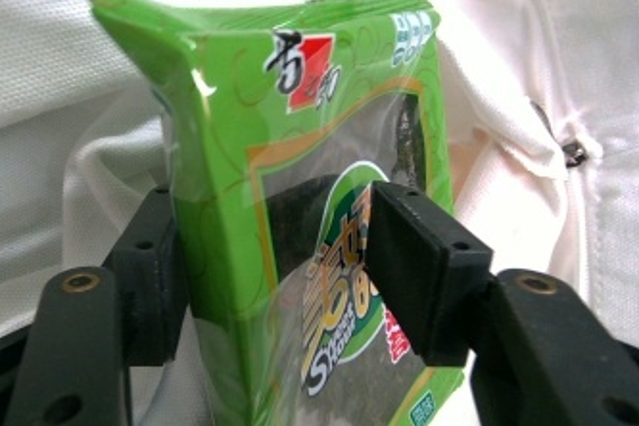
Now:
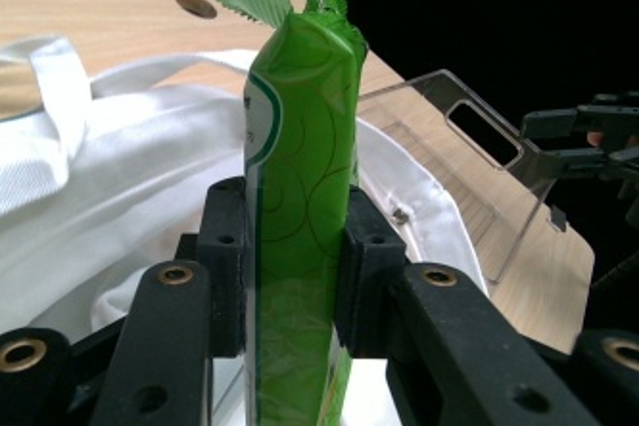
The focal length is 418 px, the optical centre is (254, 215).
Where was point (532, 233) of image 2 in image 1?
hidden
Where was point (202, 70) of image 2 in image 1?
out of view
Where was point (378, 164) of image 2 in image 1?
[591, 59]
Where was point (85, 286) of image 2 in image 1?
[63, 115]
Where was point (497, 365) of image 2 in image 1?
on the gripper
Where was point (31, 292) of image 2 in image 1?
out of view
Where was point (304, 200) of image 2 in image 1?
moved
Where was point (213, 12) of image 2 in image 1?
out of view
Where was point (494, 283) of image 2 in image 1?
hidden
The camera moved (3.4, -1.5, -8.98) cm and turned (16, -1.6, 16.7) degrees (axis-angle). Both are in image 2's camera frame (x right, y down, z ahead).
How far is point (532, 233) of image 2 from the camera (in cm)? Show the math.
Match in image 1: hidden, so can't triangulate
Depth by eye ~ 47.4 cm
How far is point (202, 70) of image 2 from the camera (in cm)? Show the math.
Match in image 1: out of view, so can't triangulate
Depth by eye ~ 39.2 cm
